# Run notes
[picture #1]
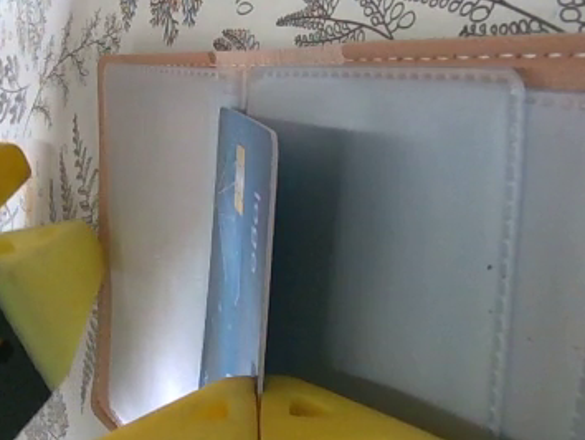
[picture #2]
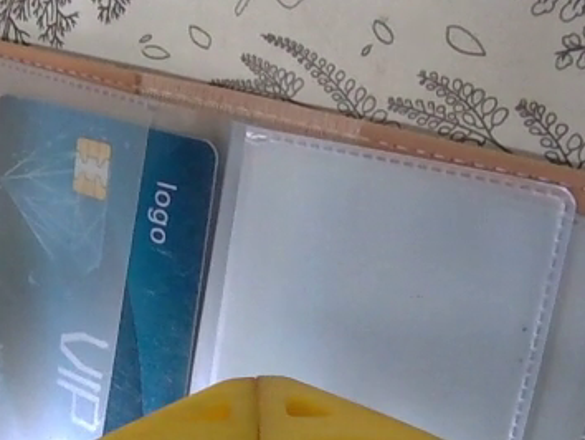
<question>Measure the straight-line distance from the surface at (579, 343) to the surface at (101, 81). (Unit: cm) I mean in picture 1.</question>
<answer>approx 16.6 centimeters</answer>
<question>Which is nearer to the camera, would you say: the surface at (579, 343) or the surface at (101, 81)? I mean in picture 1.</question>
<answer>Pretty sure it's the surface at (579, 343).</answer>
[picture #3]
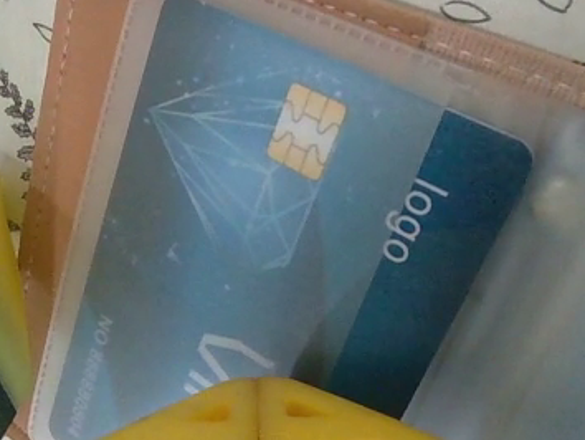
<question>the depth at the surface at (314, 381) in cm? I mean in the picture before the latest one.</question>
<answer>About 12.3 centimeters.</answer>
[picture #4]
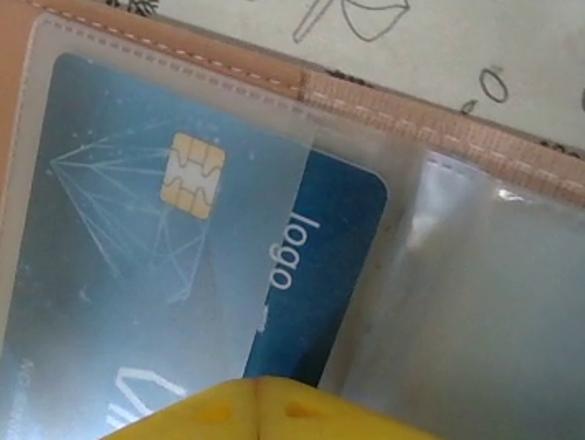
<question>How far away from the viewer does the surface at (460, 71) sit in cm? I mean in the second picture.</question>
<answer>Looks like 10.3 centimeters.</answer>
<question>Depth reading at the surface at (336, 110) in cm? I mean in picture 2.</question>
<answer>Roughly 11.2 centimeters from the viewpoint.</answer>
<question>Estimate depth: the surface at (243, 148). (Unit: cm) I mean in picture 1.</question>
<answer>Around 11.6 centimeters.</answer>
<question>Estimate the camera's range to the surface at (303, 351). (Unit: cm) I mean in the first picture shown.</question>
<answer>11.8 centimeters from the camera.</answer>
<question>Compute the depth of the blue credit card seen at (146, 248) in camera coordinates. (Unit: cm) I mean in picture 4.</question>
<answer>I'd say 10.4 centimeters.</answer>
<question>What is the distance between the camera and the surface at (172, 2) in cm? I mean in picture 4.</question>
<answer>It's 9.5 centimeters away.</answer>
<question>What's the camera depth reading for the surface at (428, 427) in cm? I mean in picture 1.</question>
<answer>I'd say 9.3 centimeters.</answer>
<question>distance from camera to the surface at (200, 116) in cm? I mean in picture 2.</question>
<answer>Maybe 12.1 centimeters.</answer>
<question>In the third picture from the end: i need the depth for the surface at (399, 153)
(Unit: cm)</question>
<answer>10.9 centimeters or so.</answer>
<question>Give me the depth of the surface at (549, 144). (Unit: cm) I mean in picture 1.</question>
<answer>Maybe 7.7 centimeters.</answer>
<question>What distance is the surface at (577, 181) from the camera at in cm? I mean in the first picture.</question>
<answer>7.4 centimeters or so.</answer>
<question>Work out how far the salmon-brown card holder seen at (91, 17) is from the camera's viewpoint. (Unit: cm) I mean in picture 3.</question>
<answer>About 10.2 centimeters.</answer>
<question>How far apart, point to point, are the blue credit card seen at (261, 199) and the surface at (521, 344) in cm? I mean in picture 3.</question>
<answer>Somewhere around 4.0 centimeters.</answer>
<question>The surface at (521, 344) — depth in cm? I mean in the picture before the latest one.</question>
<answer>Roughly 8.8 centimeters.</answer>
